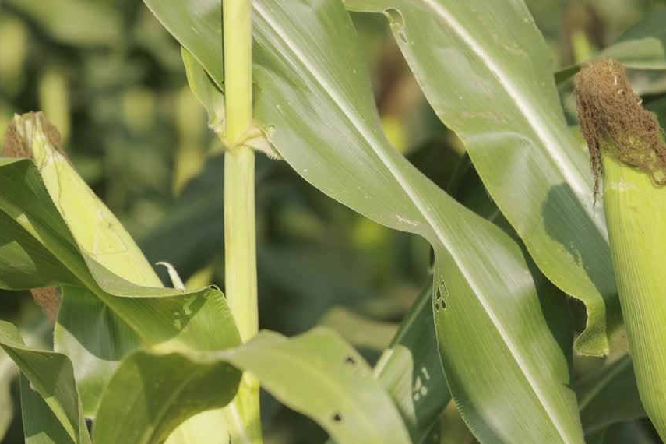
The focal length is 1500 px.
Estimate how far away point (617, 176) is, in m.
0.79
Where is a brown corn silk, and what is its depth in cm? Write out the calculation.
Pixel: (619, 123)
Endpoints: (584, 65), (657, 184)
Size in pixels = sqrt((657 - 584)**2 + (184 - 65)**2) = 140 px
Real size ~ 7.3 cm
Distance from the camera = focal length * real size / size in pixels = 1500 * 7.3 / 140 = 78.2 cm
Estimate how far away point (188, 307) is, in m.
0.84
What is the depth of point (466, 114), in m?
0.97
